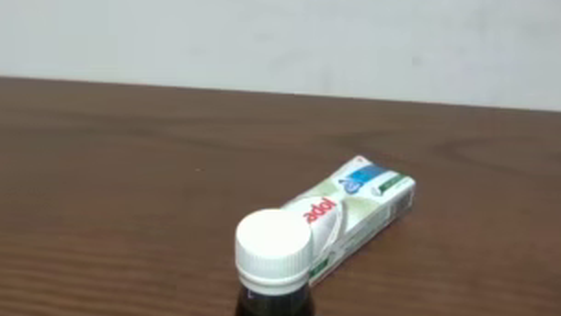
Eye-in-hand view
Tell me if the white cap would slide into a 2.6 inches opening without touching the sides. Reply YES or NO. YES.
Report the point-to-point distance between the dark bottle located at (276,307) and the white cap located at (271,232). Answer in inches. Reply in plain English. I get 1.2 inches.
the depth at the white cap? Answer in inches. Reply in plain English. That's 9.1 inches.
